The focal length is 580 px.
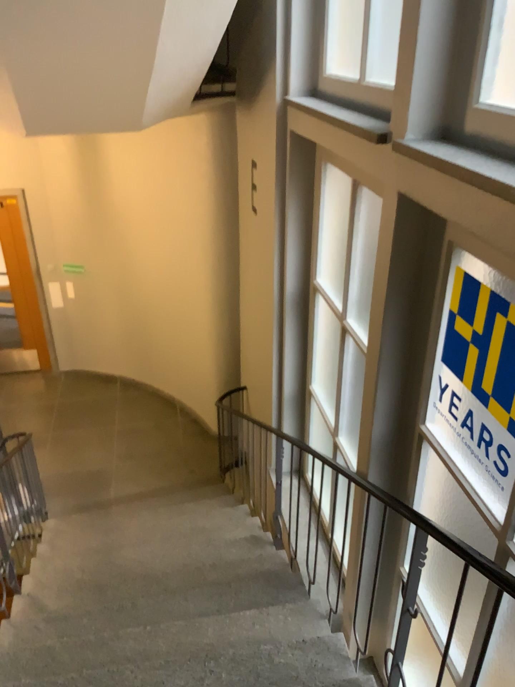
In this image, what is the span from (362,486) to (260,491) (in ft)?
7.13

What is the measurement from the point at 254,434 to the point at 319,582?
1.34 meters

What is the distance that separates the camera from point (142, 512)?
4.82 m

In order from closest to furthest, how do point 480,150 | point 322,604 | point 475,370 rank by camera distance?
point 480,150
point 475,370
point 322,604

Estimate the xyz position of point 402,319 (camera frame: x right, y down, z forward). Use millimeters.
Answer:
(585, -67, 2312)

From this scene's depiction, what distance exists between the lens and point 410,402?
2457mm

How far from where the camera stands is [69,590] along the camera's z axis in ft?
11.2

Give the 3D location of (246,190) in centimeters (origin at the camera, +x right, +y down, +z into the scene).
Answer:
(-7, -112, 444)

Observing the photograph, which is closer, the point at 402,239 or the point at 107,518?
the point at 402,239

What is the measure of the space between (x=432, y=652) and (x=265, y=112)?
10.6 ft

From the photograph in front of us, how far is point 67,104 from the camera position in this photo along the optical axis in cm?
349

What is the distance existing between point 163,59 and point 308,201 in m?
1.20

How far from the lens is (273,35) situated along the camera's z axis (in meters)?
3.61

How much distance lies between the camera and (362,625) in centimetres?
305

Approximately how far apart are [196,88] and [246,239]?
4.04ft

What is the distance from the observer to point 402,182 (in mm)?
2043

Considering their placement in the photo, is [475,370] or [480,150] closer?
[480,150]

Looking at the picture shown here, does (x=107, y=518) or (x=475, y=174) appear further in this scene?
(x=107, y=518)

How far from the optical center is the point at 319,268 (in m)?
3.58

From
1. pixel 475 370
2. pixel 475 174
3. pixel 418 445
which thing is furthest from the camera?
pixel 418 445

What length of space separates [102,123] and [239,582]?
3.04 m

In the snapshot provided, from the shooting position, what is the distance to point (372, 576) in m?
2.97

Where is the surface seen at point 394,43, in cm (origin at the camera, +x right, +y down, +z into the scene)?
(59, -126, 249)
